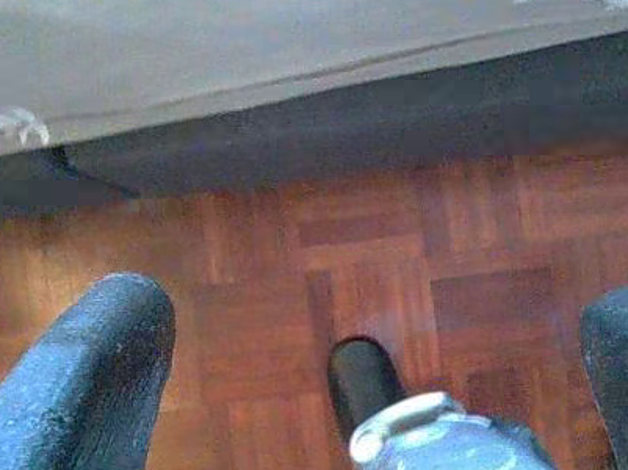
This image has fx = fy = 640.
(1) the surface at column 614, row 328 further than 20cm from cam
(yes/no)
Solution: No
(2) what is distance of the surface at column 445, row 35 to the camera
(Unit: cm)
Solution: About 32.5cm
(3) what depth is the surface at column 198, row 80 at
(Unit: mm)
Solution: About 341mm
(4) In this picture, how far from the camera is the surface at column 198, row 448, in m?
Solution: About 0.670m
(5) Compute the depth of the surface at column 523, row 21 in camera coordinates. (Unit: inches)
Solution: About 12.6in
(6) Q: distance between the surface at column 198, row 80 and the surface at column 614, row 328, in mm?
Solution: About 286mm
